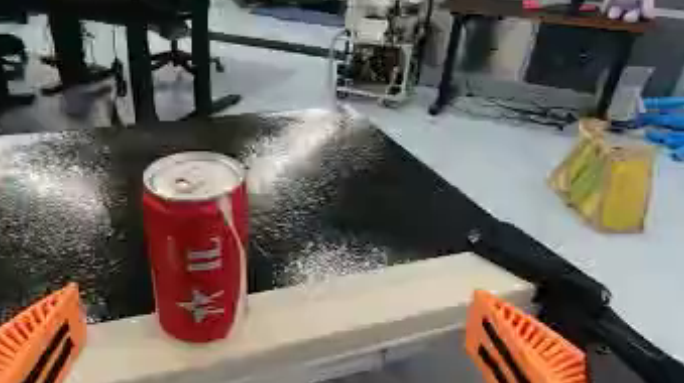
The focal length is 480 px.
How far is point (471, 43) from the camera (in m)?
3.266
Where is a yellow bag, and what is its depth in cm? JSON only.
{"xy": [606, 178], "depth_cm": 188.6}
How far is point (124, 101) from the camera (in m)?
3.020
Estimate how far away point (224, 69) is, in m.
3.738
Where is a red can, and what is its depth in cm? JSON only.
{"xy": [196, 248], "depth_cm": 25.3}
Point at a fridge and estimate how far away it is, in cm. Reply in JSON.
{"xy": [311, 178], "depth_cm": 48.4}
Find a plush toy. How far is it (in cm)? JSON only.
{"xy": [626, 1], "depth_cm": 256.0}
